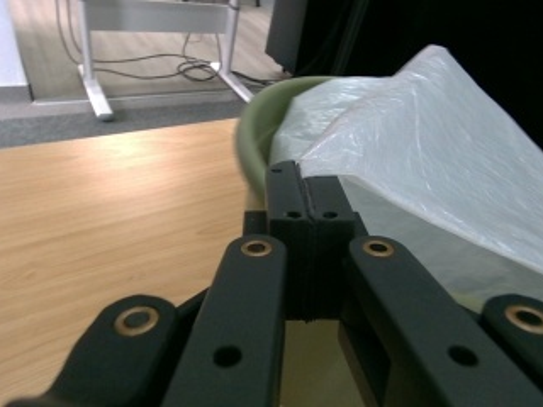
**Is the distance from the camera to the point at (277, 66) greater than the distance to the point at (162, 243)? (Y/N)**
Y

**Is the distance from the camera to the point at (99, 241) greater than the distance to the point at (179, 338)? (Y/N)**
Y

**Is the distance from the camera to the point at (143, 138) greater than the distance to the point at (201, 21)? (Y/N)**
N

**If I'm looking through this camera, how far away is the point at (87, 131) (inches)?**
About 59.9 inches from the camera.

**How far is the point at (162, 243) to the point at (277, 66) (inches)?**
My estimate is 89.2 inches.

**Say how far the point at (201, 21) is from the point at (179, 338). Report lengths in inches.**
Best guess: 80.6 inches.

